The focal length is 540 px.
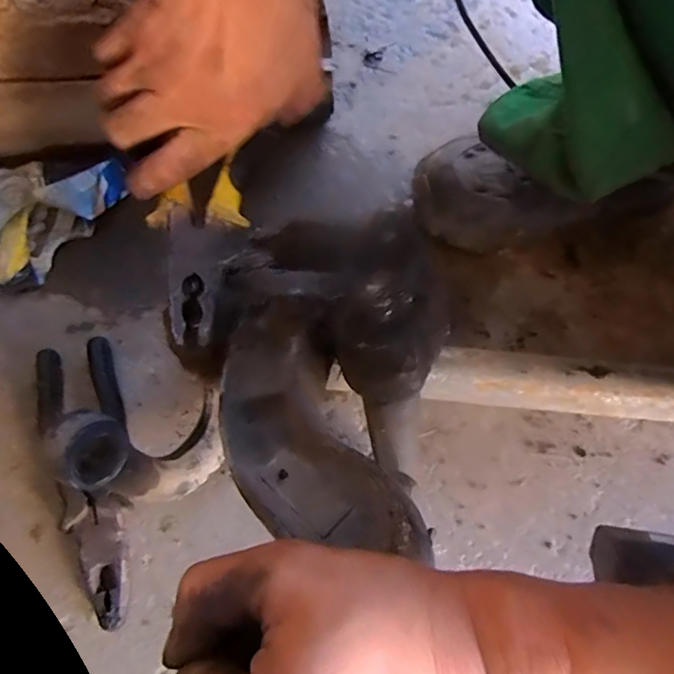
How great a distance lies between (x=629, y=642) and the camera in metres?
0.159

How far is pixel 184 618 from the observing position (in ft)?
0.596

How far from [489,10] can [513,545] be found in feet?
1.735

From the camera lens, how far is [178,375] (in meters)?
0.415

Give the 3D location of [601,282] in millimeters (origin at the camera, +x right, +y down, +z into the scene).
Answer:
(229, -47, 465)

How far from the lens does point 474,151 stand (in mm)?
443

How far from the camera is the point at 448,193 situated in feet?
1.415

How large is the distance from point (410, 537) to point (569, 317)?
291 mm

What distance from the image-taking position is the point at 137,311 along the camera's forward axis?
17.13 inches

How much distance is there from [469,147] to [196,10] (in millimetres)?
255

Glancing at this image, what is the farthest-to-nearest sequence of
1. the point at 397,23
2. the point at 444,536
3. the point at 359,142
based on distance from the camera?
1. the point at 397,23
2. the point at 359,142
3. the point at 444,536

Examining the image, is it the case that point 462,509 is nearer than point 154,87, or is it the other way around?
point 154,87

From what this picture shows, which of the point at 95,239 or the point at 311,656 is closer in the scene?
the point at 311,656

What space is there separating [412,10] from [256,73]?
0.382 meters

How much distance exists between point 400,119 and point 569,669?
467 millimetres

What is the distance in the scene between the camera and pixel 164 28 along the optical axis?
272 mm

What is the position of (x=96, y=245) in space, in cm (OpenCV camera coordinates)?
(-20.1, -7.7, 45.1)

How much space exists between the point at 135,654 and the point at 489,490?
0.263 meters

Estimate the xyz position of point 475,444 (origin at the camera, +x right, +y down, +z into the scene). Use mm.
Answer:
(104, 81, 405)

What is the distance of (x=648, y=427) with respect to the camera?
0.414 metres

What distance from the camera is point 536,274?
46.5cm

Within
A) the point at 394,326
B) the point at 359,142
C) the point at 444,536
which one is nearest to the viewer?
the point at 394,326

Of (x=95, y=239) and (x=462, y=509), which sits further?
(x=95, y=239)
